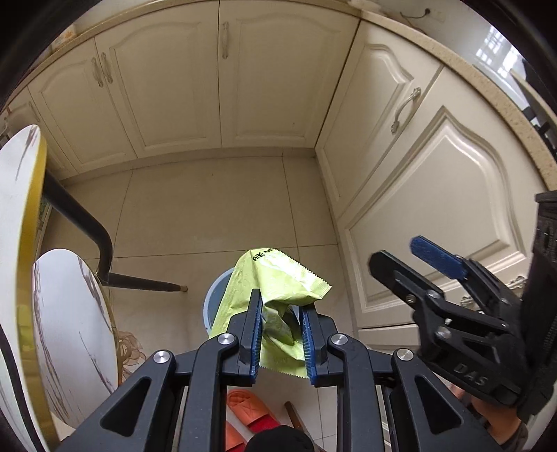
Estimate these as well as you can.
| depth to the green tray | Green tray not visible |
| the spot at <344, 314> distance from lens | 75.7 cm |
| range the spot at <453, 186> to the spot at <329, 272> | 57.8 cm |
